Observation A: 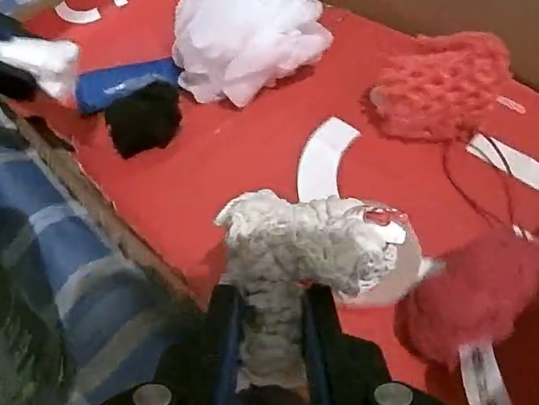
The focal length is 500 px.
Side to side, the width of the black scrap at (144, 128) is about 4.2 cm.
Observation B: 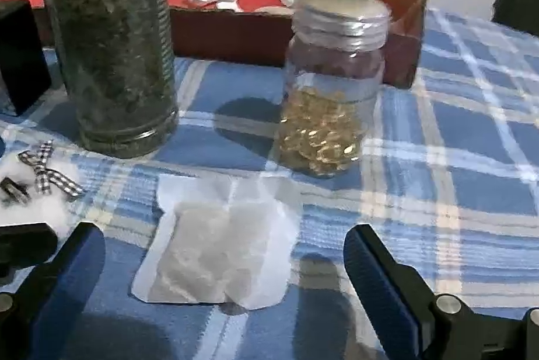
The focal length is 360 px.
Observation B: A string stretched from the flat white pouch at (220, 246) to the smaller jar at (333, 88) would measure 7.7 cm.
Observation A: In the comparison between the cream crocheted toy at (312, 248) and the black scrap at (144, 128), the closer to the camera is the cream crocheted toy.
